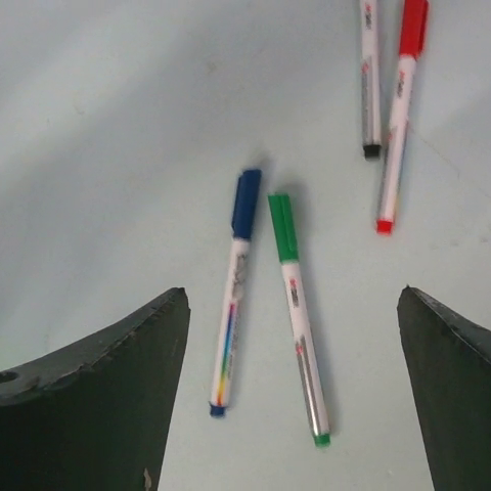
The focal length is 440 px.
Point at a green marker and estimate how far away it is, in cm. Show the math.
Location: (296, 307)
Edge pixels: (278, 193), (323, 445)
Apparent size = √((323 − 278)² + (445 − 193)²) = 256 px
Physical size ≈ 13.7 cm
Distance = focal length × physical size ÷ apparent size = 440 × 13.7 ÷ 256 = 23.5 cm
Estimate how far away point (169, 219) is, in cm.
26.5
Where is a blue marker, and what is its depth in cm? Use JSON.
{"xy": [233, 277], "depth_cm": 24.6}
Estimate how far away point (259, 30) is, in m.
0.268
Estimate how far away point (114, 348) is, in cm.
9.1
